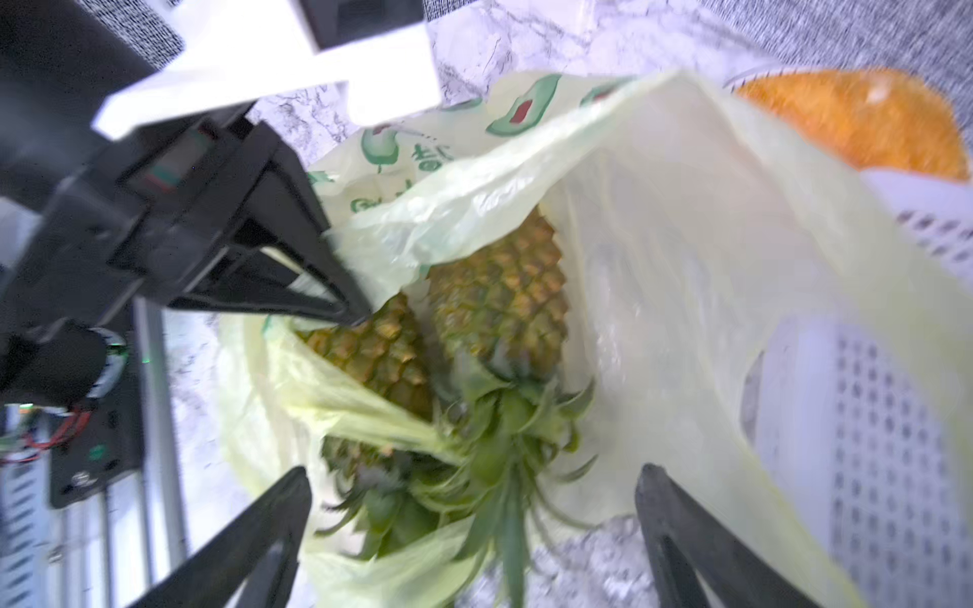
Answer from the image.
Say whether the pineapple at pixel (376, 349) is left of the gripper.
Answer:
yes
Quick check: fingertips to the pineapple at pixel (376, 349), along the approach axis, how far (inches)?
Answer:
That'd be 4.1 inches.
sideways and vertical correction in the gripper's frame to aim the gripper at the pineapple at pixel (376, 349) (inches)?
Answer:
Go 2.3 inches to the left and 1.1 inches down.
